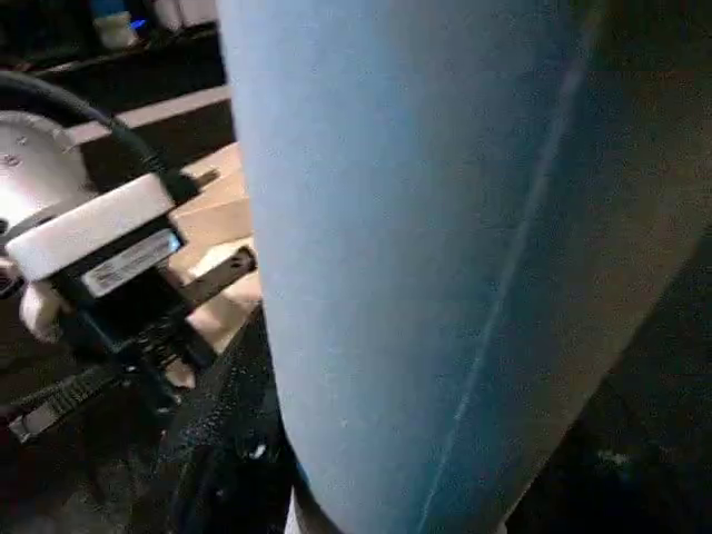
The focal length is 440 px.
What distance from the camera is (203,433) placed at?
72mm

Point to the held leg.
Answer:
(446, 245)
